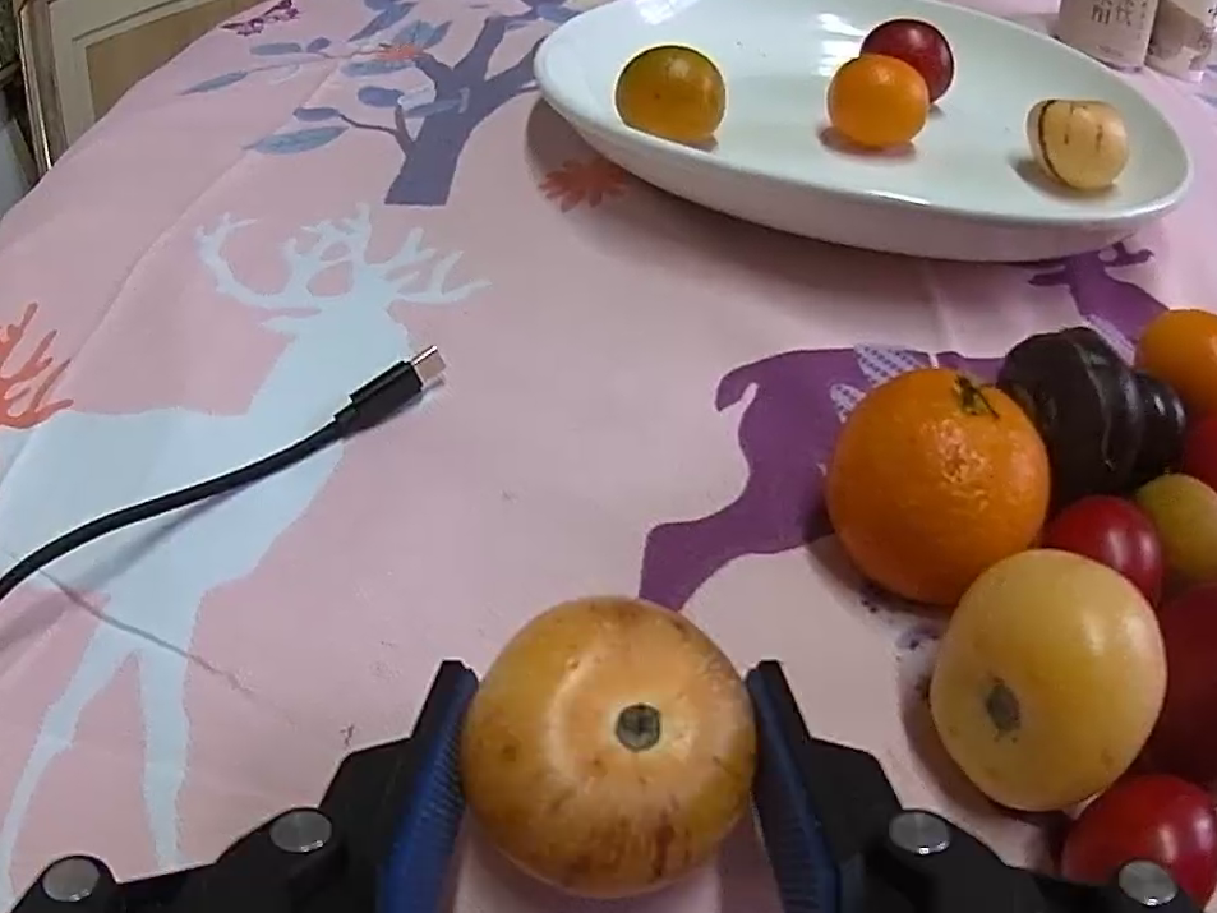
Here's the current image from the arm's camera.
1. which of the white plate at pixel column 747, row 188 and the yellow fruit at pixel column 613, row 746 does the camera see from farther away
The white plate, it's more distant.
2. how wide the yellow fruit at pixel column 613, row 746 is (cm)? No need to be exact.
Close to 4 cm.
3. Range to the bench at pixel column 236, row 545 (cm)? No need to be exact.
16 cm.
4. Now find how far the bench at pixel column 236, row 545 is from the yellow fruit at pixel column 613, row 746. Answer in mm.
The distance is about 108 mm.
